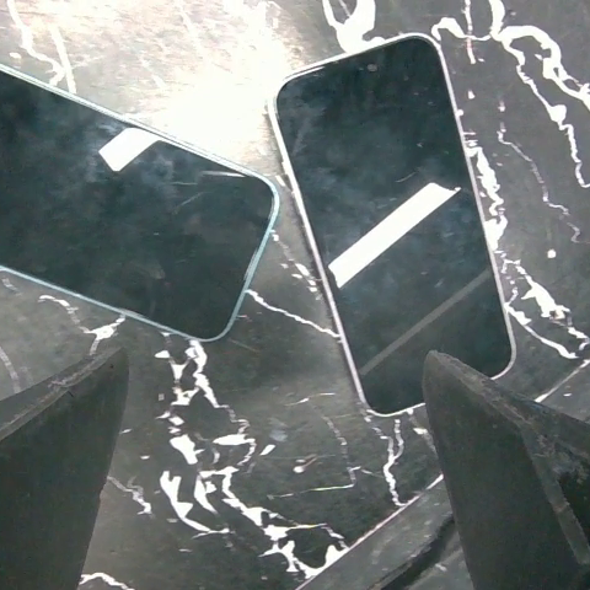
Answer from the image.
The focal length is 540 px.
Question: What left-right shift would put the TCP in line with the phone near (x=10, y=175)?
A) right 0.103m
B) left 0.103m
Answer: B) left 0.103m

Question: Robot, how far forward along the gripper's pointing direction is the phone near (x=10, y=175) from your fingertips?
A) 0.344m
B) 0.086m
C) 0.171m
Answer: B) 0.086m

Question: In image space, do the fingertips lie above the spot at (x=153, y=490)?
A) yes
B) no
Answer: A) yes

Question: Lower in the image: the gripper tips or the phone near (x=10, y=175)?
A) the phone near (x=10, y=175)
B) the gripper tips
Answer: B) the gripper tips

